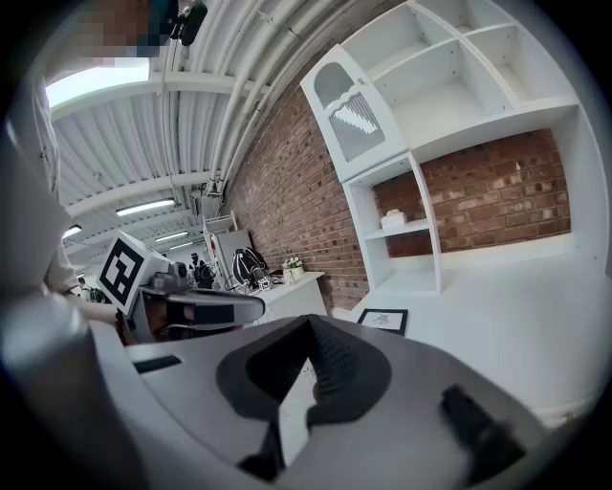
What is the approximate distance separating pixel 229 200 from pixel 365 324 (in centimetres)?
345.0

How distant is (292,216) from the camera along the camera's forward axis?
1438 mm

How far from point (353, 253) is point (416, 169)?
715 mm

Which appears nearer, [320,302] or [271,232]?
[320,302]

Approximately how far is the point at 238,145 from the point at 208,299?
2.19 meters

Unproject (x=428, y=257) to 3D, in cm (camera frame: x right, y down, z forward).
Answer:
(58.8, 7.6, 58.9)

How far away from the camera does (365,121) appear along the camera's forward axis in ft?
1.41

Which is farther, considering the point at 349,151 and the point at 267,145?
the point at 267,145

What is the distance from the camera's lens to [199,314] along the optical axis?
112 mm

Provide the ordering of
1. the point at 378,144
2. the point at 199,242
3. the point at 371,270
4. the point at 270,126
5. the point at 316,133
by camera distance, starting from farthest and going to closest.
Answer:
the point at 199,242 > the point at 270,126 > the point at 316,133 > the point at 371,270 > the point at 378,144

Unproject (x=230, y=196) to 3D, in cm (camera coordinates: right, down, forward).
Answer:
(-171.1, -100.5, 286.7)

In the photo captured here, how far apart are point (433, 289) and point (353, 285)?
0.69 meters

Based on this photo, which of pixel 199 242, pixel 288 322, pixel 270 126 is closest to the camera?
pixel 288 322

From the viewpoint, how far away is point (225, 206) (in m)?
3.38

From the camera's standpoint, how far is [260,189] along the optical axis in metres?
1.79

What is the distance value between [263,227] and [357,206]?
162.3 centimetres

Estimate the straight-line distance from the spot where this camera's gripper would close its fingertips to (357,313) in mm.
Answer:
477

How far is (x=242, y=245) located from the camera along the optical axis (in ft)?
7.33

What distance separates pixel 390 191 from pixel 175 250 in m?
5.53

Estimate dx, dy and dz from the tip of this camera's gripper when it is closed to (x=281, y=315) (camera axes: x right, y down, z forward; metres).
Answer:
(-0.190, 0.471, 0.859)

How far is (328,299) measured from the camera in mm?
1343

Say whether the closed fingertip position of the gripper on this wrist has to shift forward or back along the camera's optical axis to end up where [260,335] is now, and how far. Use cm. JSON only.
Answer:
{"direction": "back", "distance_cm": 3.7}

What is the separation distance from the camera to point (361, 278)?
1.01m

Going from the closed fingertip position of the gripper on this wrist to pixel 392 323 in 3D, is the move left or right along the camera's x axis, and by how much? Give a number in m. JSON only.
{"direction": "right", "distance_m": 0.257}

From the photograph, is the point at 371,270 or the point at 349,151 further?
the point at 371,270

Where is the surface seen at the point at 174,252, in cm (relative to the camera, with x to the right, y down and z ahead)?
(-424.0, 30.6, 358.3)

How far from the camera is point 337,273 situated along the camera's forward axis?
1.19 metres
